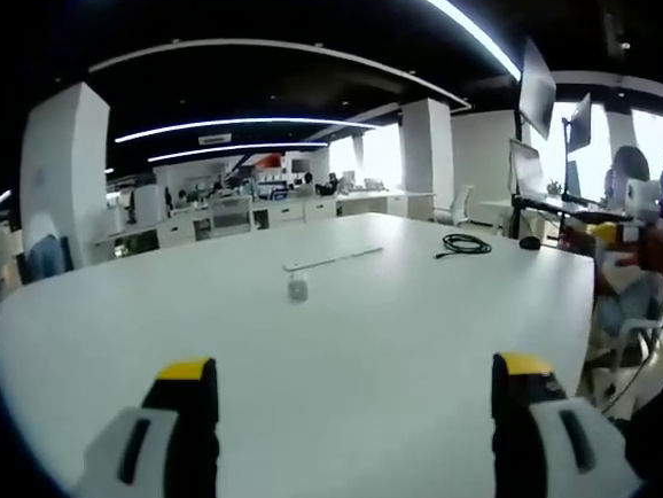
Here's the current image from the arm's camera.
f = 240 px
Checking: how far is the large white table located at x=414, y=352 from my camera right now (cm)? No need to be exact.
26 centimetres
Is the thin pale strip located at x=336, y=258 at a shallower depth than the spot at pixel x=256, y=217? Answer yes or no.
yes
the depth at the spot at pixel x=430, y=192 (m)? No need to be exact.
4.19 metres
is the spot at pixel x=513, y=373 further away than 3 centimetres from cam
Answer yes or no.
yes
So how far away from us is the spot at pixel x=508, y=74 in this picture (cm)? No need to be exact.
228 centimetres
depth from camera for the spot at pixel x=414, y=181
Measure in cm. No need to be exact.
452 centimetres
